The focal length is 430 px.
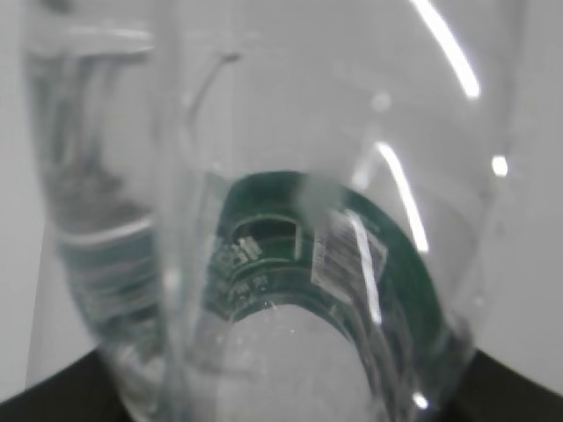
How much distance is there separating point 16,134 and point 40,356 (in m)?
0.206

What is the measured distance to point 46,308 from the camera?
40.7 cm

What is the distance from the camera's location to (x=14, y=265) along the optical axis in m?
0.376

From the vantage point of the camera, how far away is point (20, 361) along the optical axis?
39.3cm

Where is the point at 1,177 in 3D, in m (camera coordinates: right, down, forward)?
(-0.229, -0.015, 0.353)

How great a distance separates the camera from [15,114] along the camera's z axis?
366 mm

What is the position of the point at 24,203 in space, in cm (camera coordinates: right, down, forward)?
(-22.9, 0.7, 38.4)

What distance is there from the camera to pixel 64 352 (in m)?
0.405

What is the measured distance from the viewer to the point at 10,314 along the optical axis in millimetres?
376

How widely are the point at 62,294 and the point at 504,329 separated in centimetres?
38.3

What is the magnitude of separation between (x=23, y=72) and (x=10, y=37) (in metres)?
0.028

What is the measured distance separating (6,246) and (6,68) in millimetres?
147

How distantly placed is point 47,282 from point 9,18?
0.760 feet

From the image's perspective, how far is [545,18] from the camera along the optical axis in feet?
1.138

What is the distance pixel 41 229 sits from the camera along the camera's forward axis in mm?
411

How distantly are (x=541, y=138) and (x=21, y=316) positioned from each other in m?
0.462

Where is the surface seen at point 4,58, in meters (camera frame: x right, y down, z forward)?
(-0.224, -0.110, 0.349)

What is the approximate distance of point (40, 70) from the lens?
0.361m
